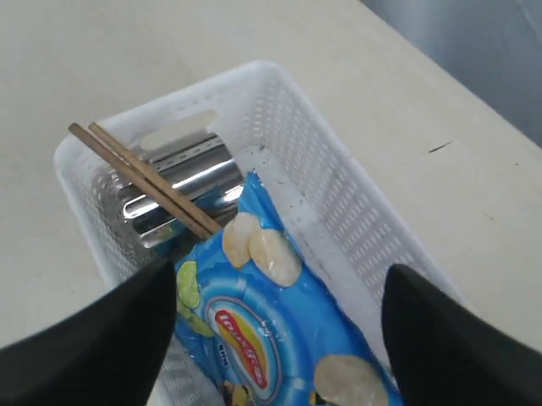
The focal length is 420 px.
If you stretched a string from the cup located at (206, 176) straight to the chip bag located at (271, 339), how long would it be? Answer in cm.
11.9 cm
If you stretched a string from the chopsticks located at (140, 177) straight to pixel (434, 65), how long would it be? Answer in cm.
29.7 cm
If you stretched a string from pixel (237, 63) straight to pixel (315, 65), how long would it be? Answer in cm.
7.1 cm
If you stretched a string from pixel (134, 124) straight to pixel (174, 161), how long would it be? Answer in cm.
3.2 cm
If you stretched a string from pixel (396, 125) straight to pixel (373, 106), how long would it be? Answer in cm.
2.6 cm
